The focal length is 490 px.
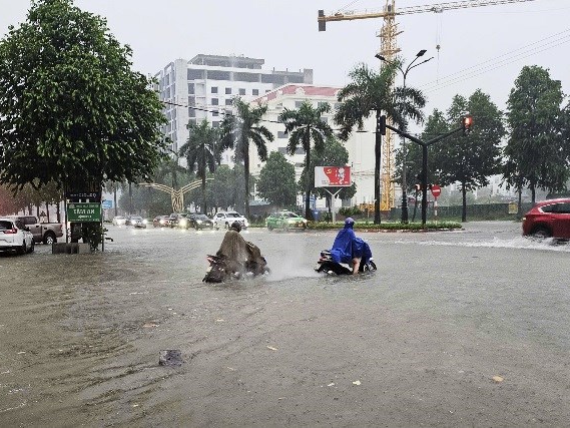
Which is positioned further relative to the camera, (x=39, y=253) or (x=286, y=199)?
(x=286, y=199)

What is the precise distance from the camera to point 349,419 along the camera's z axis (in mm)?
3990

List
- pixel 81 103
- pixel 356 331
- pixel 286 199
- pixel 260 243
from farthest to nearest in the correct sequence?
pixel 286 199 > pixel 260 243 > pixel 81 103 > pixel 356 331

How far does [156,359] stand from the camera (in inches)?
220

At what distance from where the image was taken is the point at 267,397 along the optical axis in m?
4.43

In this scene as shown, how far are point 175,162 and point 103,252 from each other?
50.0m

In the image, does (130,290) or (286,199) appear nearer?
(130,290)

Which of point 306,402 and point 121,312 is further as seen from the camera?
point 121,312

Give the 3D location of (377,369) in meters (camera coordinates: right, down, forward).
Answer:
(0.96, 1.62, 5.20)

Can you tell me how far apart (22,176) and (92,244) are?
165 inches

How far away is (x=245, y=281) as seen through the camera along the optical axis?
1130 centimetres

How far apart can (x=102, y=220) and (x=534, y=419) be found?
20.9 metres

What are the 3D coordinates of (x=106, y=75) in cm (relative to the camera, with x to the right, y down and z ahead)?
(-721, -559, 1941)

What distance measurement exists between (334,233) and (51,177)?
18.5 m

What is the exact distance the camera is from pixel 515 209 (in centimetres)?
5678

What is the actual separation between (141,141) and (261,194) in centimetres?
5446

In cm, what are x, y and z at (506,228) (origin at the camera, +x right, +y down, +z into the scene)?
(1522, 97, 3504)

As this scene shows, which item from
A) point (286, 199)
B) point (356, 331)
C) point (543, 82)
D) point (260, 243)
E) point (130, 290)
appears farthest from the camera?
point (286, 199)

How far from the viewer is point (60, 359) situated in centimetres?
560

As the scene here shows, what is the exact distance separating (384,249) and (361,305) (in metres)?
11.4

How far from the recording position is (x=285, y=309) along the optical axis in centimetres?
822

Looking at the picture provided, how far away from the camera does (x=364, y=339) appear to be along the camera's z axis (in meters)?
6.37

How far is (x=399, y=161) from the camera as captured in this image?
71162 millimetres
